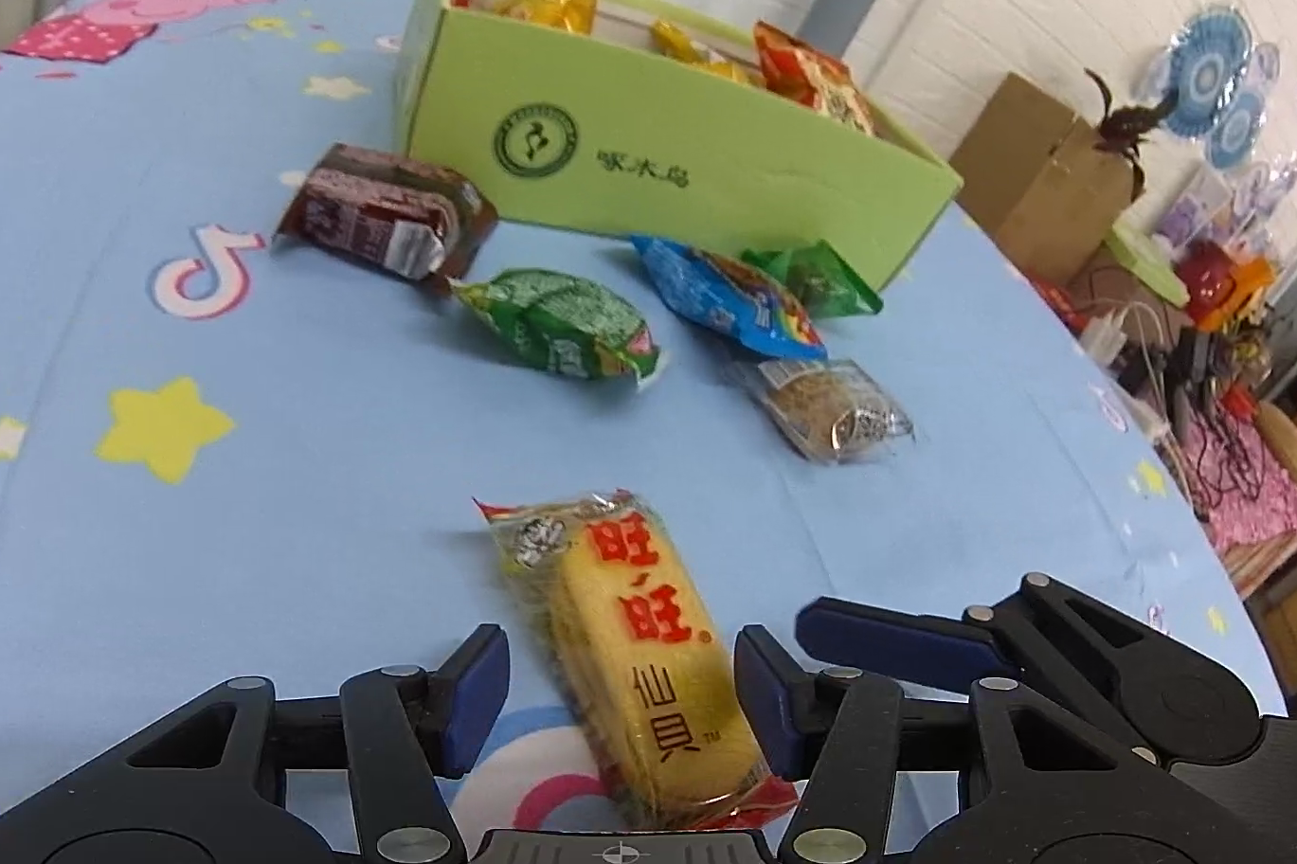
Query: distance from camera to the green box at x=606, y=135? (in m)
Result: 0.272 metres
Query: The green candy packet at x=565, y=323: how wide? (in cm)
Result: 3.2 centimetres
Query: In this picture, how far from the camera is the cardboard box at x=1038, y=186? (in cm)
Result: 81.1 centimetres
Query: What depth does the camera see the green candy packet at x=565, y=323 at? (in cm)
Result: 21.5 centimetres
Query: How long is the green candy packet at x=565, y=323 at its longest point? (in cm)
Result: 6.4 centimetres
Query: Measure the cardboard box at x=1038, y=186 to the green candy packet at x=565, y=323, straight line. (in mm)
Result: 913 millimetres
